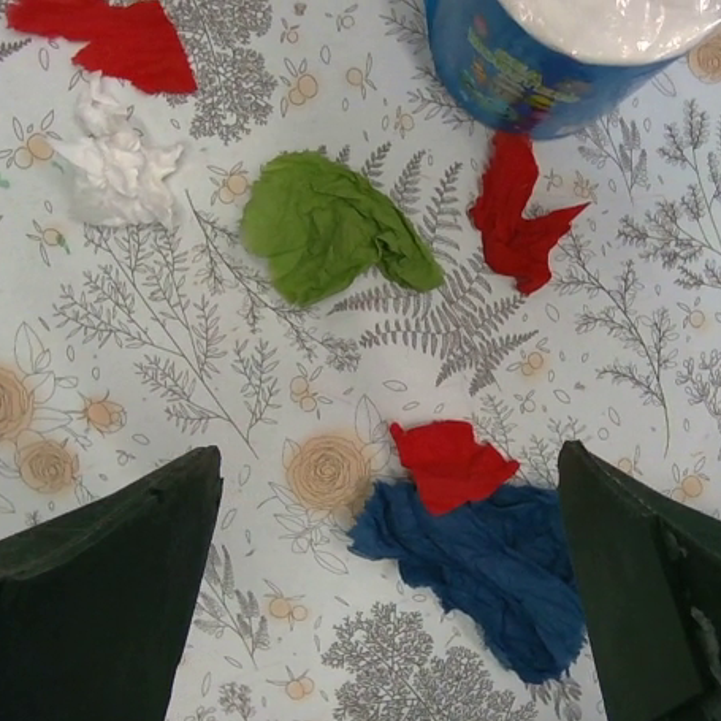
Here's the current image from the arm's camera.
**Wiping the photo from its right edge toward its left edge, which gets reached sooner, the green scrap near (319, 219) or the dark blue scrap near (492, 556)?**
the dark blue scrap

**To widen the gap between the red scrap near (135, 45) and the dark blue scrap near (492, 556) by nudging only the dark blue scrap near (492, 556), which side of the dark blue scrap near (492, 556) do you touch, right or left, in the camera's view?**
left

**If you pull the red scrap near (135, 45) toward the centre of the photo, on which side of it are you, left or right?**
right

